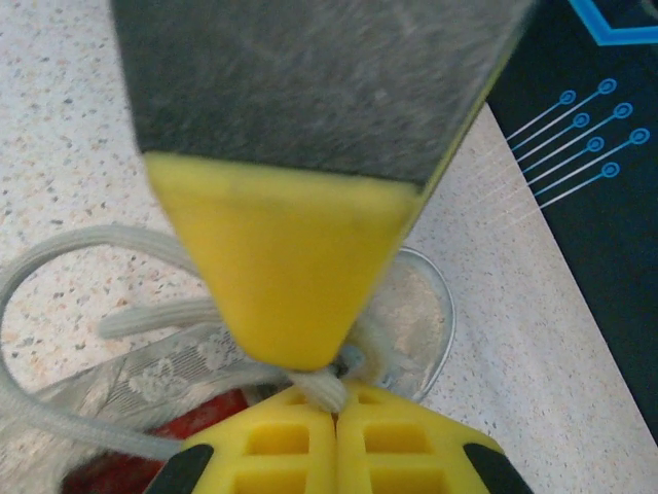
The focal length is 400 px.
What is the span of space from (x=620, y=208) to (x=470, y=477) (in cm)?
51.7

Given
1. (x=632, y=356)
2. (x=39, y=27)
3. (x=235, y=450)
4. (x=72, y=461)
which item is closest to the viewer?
(x=235, y=450)

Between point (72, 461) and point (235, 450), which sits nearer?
point (235, 450)

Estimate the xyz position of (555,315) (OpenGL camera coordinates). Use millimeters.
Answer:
(233, -66, -414)

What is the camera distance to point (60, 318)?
6.56 inches

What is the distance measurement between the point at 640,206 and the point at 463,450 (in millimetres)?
508

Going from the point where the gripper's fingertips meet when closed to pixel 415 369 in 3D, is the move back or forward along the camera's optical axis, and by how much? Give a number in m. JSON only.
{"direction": "forward", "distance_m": 0.110}

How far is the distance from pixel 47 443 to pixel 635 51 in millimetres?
612

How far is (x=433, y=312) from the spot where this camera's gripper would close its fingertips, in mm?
144

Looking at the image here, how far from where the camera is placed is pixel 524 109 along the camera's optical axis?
55.0 cm

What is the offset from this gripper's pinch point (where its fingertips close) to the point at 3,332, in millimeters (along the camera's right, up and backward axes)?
(-128, 3, -61)

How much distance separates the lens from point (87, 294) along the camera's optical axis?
0.580 ft

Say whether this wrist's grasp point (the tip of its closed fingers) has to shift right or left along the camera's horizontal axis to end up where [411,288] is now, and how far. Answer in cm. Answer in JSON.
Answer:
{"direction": "right", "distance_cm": 4.5}

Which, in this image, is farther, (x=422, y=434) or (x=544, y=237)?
(x=544, y=237)

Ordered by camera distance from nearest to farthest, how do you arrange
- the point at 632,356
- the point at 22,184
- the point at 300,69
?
1. the point at 300,69
2. the point at 22,184
3. the point at 632,356

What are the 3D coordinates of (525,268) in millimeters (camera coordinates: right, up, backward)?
(206, -18, -421)

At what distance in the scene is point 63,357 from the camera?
0.161 metres

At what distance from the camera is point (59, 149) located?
0.197m

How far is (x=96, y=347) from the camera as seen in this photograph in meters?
0.170

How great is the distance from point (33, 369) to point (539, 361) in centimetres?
36.9

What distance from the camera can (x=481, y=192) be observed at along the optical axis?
44.0cm

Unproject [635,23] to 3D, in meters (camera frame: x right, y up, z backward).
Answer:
(0.347, 0.259, -0.454)

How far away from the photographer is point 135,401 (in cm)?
11.3

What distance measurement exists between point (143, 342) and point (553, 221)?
1.652 feet

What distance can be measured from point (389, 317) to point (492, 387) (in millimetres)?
142

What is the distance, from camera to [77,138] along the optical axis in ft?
0.674

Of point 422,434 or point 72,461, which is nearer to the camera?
point 422,434
